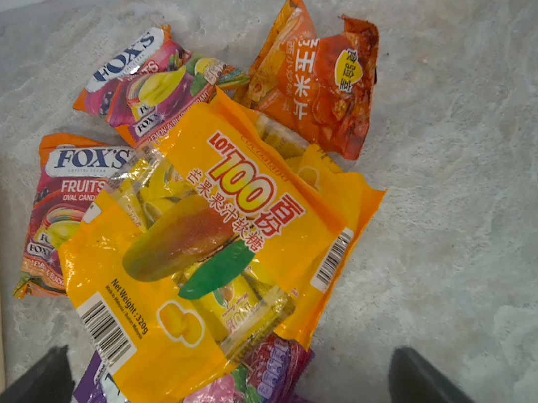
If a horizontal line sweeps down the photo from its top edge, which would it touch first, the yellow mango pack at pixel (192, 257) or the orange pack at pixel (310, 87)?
the orange pack

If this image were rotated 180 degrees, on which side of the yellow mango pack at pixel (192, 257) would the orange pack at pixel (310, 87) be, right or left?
left

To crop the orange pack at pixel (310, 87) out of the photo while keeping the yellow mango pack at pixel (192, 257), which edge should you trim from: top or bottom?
top

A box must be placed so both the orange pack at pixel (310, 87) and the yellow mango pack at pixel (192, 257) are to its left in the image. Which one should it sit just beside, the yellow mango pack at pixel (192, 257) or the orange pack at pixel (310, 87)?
the orange pack

